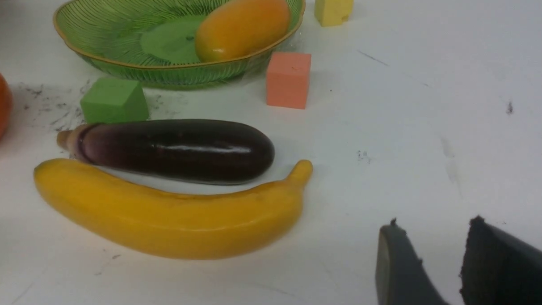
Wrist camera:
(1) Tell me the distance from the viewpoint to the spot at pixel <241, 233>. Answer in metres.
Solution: 0.231 m.
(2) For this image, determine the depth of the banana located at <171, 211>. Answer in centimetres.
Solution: 23.6 cm.
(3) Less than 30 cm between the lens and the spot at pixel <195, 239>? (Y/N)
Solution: Y.
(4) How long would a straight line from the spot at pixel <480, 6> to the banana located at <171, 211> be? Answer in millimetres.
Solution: 473 mm.
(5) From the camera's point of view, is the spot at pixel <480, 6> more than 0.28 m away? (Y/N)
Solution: Y.
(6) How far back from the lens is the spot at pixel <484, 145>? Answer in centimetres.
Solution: 32.5 cm.
